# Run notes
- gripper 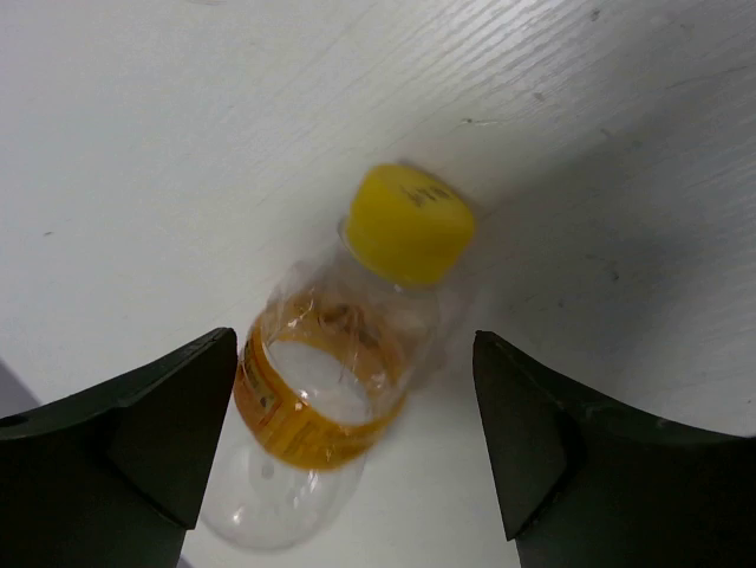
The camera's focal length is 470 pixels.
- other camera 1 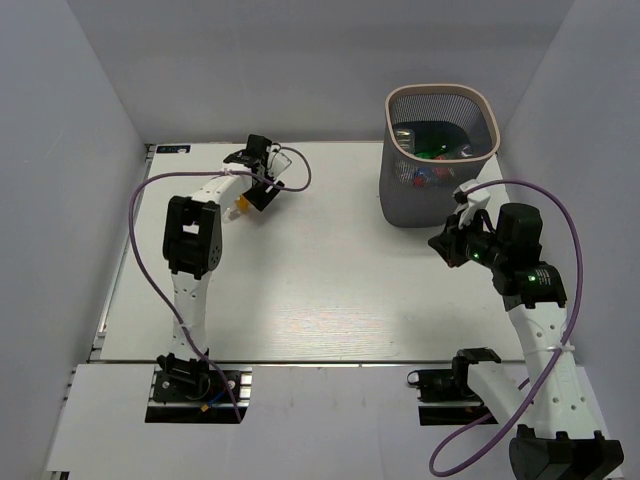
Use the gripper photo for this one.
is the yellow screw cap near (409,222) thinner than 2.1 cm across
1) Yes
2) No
2

